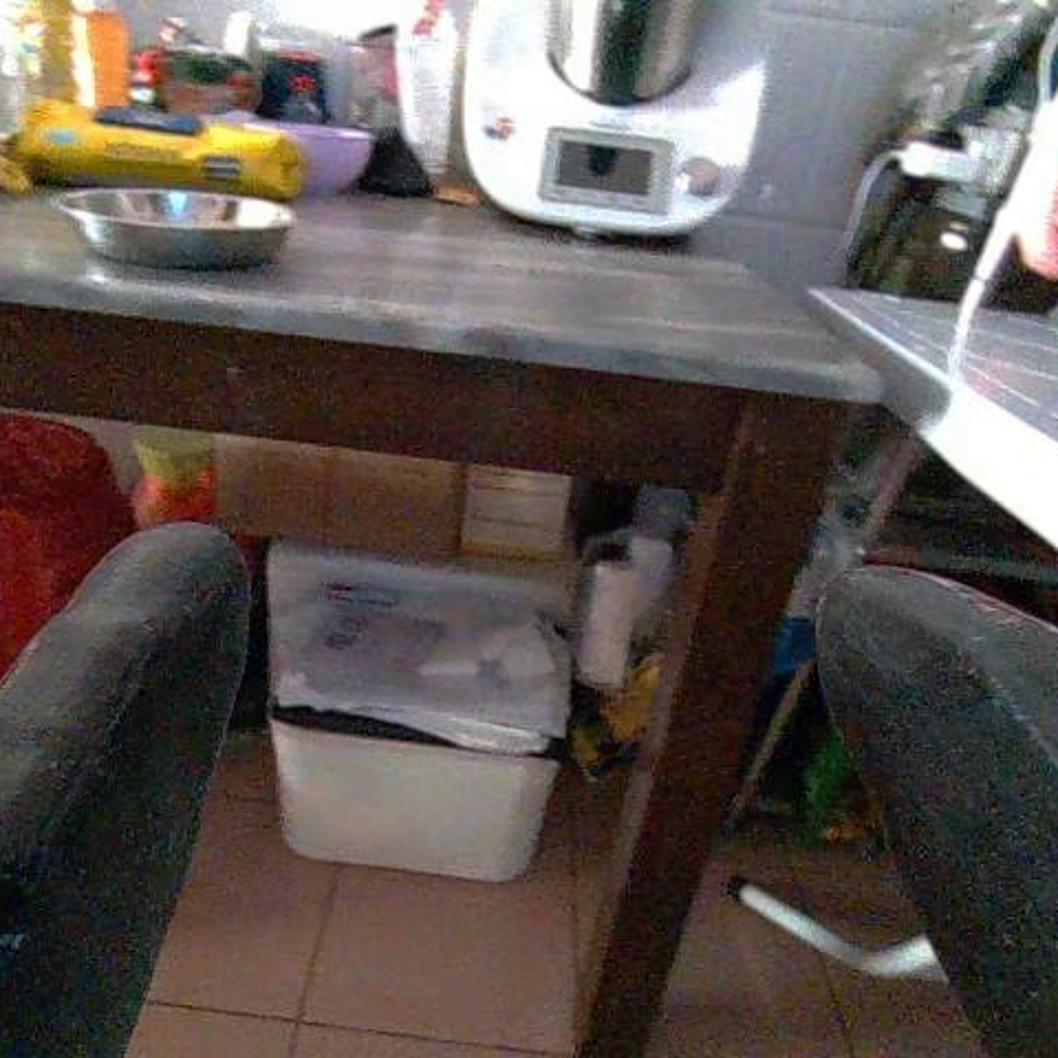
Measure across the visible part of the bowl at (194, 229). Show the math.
Real span ≈ 12.6 cm
Edge pixels: (80, 229), (287, 229)
Span in pixels = 287 - 80 = 207 px
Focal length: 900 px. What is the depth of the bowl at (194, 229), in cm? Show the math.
Distance = focal length * real span / span in pixels = 900 * 12.6 / 207 = 54.8 cm
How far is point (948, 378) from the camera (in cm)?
55.2
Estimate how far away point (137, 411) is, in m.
0.57
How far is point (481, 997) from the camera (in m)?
0.92
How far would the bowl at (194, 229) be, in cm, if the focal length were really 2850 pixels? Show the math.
Distance = focal length * real span / span in pixels = 2850 * 12.6 / 207 = 173.5 cm
